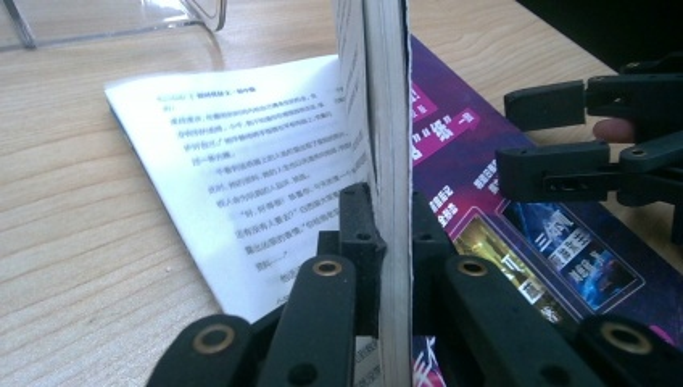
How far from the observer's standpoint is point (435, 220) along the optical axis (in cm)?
8.6

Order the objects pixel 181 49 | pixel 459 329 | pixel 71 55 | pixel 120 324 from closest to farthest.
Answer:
pixel 459 329 → pixel 120 324 → pixel 71 55 → pixel 181 49

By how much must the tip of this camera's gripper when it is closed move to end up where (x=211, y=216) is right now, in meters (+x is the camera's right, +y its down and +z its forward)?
(-0.058, 0.001, 0.016)

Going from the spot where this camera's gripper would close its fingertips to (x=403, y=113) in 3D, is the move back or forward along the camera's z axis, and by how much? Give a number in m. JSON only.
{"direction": "back", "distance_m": 0.042}

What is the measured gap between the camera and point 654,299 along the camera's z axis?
15.6 cm

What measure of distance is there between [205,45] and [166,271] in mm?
128

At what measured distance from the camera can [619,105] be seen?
18.2cm

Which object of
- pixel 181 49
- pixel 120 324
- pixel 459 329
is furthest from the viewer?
pixel 181 49

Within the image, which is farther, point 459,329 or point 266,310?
point 266,310

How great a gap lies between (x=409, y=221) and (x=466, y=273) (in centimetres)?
1.5

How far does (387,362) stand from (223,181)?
94mm

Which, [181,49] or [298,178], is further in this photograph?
[181,49]

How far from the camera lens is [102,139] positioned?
139 mm

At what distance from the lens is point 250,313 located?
115mm

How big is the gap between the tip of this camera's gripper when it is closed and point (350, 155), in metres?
0.056

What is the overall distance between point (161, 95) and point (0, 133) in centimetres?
5.7

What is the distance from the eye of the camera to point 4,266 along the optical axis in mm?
105

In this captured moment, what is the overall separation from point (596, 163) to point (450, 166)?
0.058 metres

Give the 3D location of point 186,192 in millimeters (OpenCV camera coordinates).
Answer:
(-59, 0, 132)

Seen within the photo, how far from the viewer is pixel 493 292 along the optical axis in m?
0.063

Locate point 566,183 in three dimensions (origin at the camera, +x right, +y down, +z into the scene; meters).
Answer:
(0.093, -0.004, 0.144)

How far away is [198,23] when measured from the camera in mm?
197

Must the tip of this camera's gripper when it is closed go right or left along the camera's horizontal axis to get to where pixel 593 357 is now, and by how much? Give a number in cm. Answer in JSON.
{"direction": "right", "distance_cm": 2.9}

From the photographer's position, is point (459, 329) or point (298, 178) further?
point (298, 178)

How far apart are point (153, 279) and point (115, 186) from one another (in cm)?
4.1

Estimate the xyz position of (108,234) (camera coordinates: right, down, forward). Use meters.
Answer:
(-0.080, 0.014, 0.118)

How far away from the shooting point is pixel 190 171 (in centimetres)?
13.8
